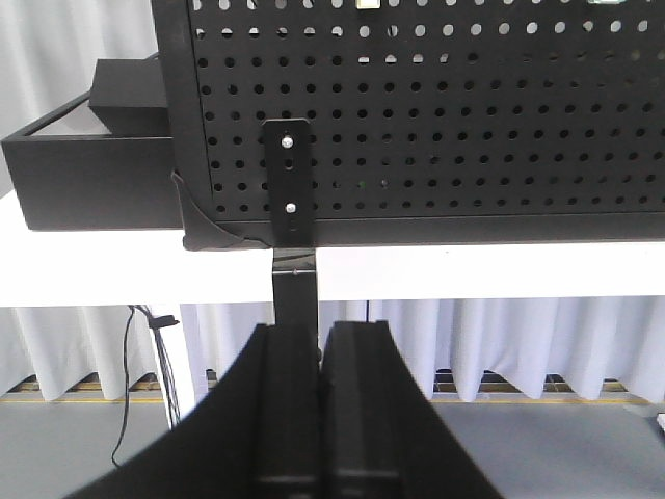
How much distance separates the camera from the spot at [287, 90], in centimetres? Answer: Somewhere near 32.1 cm.
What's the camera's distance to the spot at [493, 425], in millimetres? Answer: The spot at [493, 425] sits about 1298 mm away.
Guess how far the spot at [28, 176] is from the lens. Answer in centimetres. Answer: Maybe 37.8 cm.
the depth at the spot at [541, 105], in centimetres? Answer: I'd estimate 32.1 cm.
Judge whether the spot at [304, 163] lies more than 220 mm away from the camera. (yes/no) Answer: yes
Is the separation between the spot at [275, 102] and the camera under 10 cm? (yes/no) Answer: no
